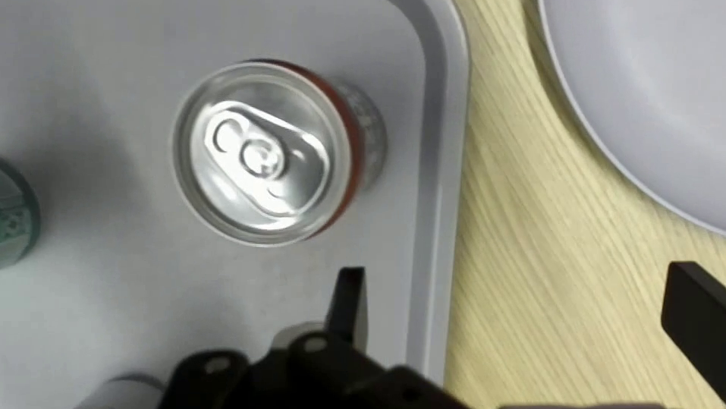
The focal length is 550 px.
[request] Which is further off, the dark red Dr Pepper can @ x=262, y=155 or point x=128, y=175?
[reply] Point x=128, y=175 is further away.
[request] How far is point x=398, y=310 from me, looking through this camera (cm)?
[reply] The camera is 27.7 cm from point x=398, y=310.
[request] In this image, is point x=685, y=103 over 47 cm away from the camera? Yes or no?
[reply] no
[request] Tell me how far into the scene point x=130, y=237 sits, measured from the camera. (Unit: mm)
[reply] Maybe 289 mm.
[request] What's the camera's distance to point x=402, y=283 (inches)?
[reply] Estimated at 10.8 in.
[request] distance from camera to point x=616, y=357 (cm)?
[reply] 26.9 cm from the camera.
